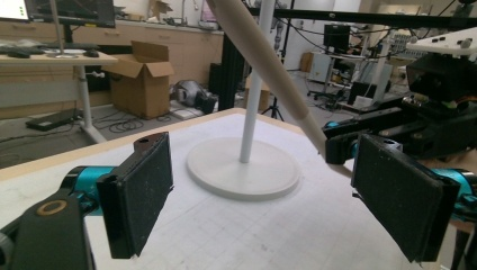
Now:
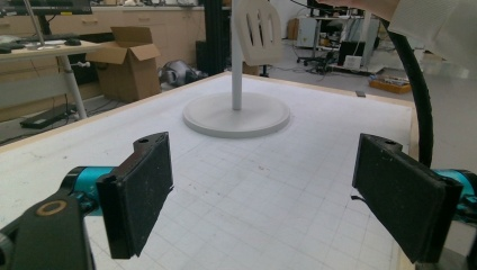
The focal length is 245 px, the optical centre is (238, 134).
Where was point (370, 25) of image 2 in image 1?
[383, 69]
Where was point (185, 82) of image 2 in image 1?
[194, 103]
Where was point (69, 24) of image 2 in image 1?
[91, 34]
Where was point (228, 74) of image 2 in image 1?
[240, 113]
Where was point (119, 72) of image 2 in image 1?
[132, 85]
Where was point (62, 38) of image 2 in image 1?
[82, 48]
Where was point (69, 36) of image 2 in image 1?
[89, 46]
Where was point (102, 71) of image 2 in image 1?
[116, 82]
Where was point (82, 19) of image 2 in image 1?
[105, 31]
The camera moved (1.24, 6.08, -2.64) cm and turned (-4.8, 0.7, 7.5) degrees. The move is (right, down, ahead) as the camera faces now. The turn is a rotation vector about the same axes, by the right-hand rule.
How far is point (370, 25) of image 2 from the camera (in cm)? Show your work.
Match in image 1: (383, 69)
Lens distortion: small
Without the rotation = (383, 69) rotated by (4.8, -0.7, -7.5) degrees = (372, 28)
Shift in y = 28 - 25 = 3 px, too small to triangulate
Estimated depth: about 314.4 cm
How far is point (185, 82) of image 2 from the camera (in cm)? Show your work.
Match in image 1: (194, 103)
Lens distortion: small
Without the rotation = (194, 103) rotated by (4.8, -0.7, -7.5) degrees = (185, 88)
Shift in y = 88 - 82 = 6 px, too small to triangulate
Estimated depth: about 254.7 cm
